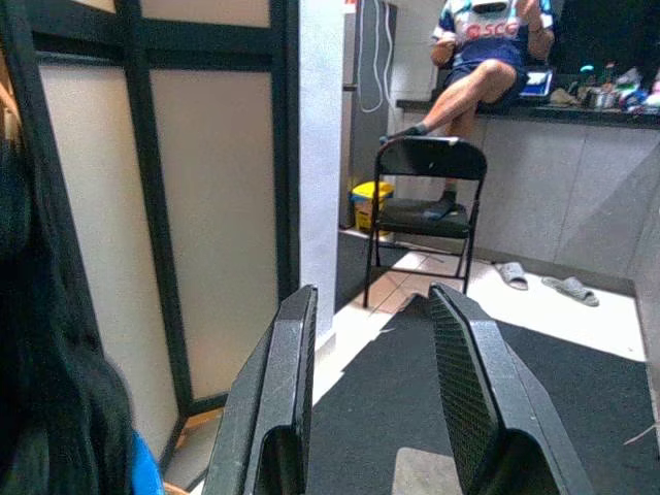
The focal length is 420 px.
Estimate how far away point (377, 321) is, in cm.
155.2
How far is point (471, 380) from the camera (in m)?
0.078
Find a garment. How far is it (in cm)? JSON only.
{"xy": [496, 35], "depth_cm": 166.4}
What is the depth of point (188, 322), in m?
1.003
